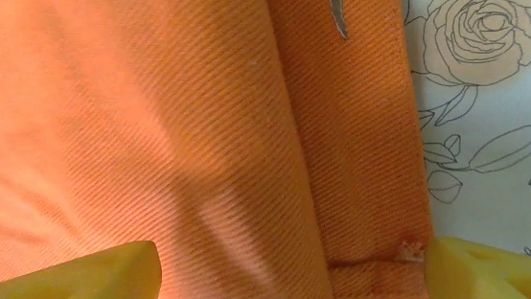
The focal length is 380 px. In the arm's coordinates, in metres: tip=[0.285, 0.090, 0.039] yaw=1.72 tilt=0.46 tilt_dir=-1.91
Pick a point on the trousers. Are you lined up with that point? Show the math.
Trousers: at (171, 78)
Spot straight below the gripper: (293, 258)
Gap right in the image ≈ -0.026 m
Gap up in the image ≈ 0.045 m
Image right, in the arm's axes = (cos(yaw), sin(yaw)) = (cos(1.72), sin(1.72)) = (-0.149, 0.989)
Image up, in the arm's axes = (-sin(yaw), cos(yaw)) = (-0.989, -0.149)
Move = gap right * image right + gap up * image up = -0.026 * (-0.149, 0.989) + 0.045 * (-0.989, -0.149) = (-0.041, -0.032) m
New position = tip + move = (0.285, 0.090) + (-0.041, -0.032) = (0.244, 0.058) m
Length of the move = sqrt((-0.041)^2 + (-0.032)^2) = 0.052 m
Lined up (within 0.02 m)? 0.052 >= 0.02, so no
